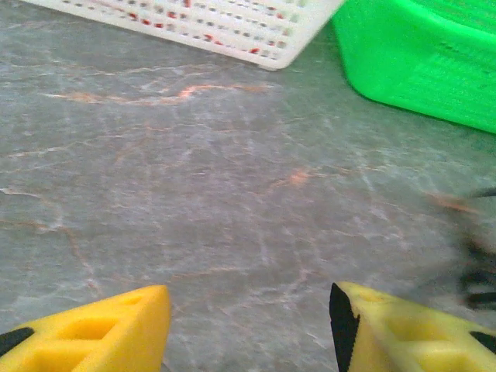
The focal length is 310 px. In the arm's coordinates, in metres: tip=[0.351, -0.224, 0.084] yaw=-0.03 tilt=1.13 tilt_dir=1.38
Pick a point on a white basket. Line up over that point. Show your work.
White basket: at (264, 32)
Going straight down, the gripper lands at: (203, 342)
Error right in the picture: about 0.023 m
Error up in the picture: about 0.225 m
Picture right, in the arm's axes = (cos(yaw), sin(yaw)) = (cos(-0.03), sin(-0.03)) = (1.000, -0.030)
Picture up, in the arm's axes = (-sin(yaw), cos(yaw)) = (0.030, 1.000)
Move = error right * picture right + error up * picture up = 0.023 * (1.000, -0.030) + 0.225 * (0.030, 1.000) = (0.030, 0.224) m
Target = tip + move = (0.351, -0.224) + (0.030, 0.224) = (0.381, 0.000) m
Distance to move = sqrt(0.030^2 + 0.224^2) = 0.226 m
Lined up already (within 0.02 m)? 0.226 >= 0.02, so no
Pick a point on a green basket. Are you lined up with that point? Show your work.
Green basket: at (421, 56)
Going straight down, the gripper lands at: (203, 342)
Error right in the picture: about 0.149 m
Error up in the picture: about 0.208 m
Picture right, in the arm's axes = (cos(yaw), sin(yaw)) = (cos(-0.03), sin(-0.03)) = (1.000, -0.030)
Picture up, in the arm's axes = (-sin(yaw), cos(yaw)) = (0.030, 1.000)
Move = error right * picture right + error up * picture up = 0.149 * (1.000, -0.030) + 0.208 * (0.030, 1.000) = (0.155, 0.204) m
Target = tip + move = (0.351, -0.224) + (0.155, 0.204) = (0.506, -0.020) m
Distance to move = sqrt(0.155^2 + 0.204^2) = 0.256 m
Lined up (within 0.02 m)? 0.256 >= 0.02, so no
